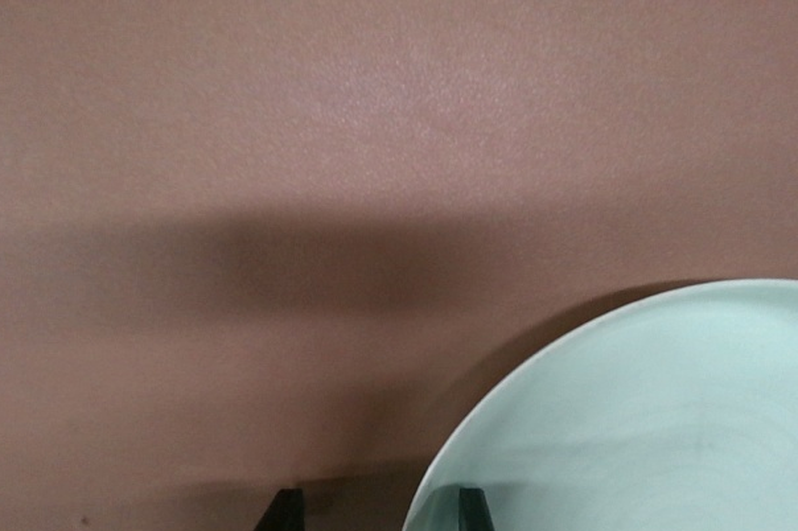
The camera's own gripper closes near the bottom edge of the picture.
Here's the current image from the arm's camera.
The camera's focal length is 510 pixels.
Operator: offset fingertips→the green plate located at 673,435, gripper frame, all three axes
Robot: Right by 8.6 cm, then up by 3.1 cm, then back by 1.4 cm
